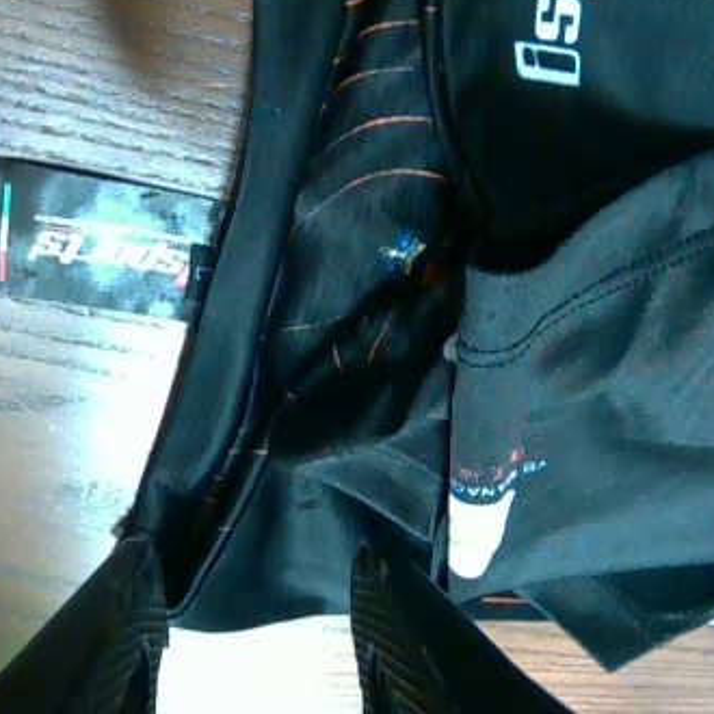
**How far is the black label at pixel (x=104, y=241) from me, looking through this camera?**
14.8 centimetres.

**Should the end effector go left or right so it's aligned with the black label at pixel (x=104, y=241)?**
Left.

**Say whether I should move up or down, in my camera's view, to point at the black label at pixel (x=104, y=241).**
Up.

